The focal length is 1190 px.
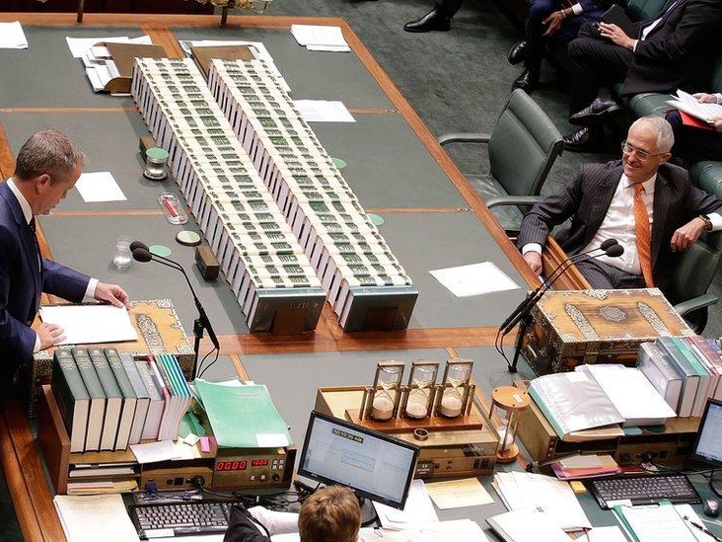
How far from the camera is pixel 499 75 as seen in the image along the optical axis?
9386mm

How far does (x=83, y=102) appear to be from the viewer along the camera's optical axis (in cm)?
609

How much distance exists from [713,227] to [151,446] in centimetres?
316

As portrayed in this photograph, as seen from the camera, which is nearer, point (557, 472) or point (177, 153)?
point (557, 472)

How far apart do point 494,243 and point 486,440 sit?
5.34ft

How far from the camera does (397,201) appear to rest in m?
5.80

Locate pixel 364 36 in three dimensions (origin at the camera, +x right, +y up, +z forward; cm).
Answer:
(3, 188, 951)

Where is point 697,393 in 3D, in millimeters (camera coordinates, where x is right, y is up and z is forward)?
(1290, -469, 4581)

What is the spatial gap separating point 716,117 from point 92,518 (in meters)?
5.12

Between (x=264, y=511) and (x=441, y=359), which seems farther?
(x=441, y=359)

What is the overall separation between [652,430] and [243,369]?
1549mm

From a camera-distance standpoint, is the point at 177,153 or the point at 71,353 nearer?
the point at 71,353

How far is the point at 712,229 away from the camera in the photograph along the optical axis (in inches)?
227

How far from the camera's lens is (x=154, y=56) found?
6369 millimetres

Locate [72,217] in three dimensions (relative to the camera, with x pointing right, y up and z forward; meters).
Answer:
(-1.27, 0.23, 5.17)

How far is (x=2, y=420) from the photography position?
4.05 metres

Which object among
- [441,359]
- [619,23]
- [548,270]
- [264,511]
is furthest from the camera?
[619,23]

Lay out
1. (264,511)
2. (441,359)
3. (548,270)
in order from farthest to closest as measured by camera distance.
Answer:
(548,270) → (441,359) → (264,511)

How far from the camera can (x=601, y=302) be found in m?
4.93

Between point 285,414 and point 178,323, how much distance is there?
0.52 m

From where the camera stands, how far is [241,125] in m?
5.81

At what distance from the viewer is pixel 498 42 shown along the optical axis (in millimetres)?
9911

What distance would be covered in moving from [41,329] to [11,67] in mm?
2651
